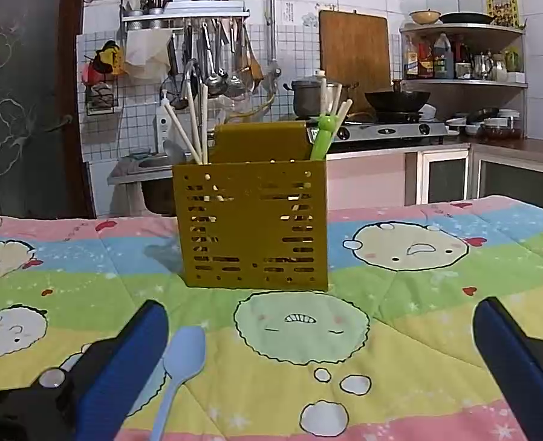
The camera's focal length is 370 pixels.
Estimate how far from the lens the point at x=304, y=176 is. Answer: Around 34 cm
Kindly provide the distance between the point at x=304, y=176 and the point at x=162, y=17. Answer: Around 147 cm
quick q: the point at x=282, y=201 under 70 cm from the cam? Yes or no? Answer: Yes
Given 300 cm, is the point at x=162, y=17 nearer the camera than that? Yes or no? Answer: Yes
What's the camera depth reading for the point at x=140, y=197? Answer: Around 130 cm
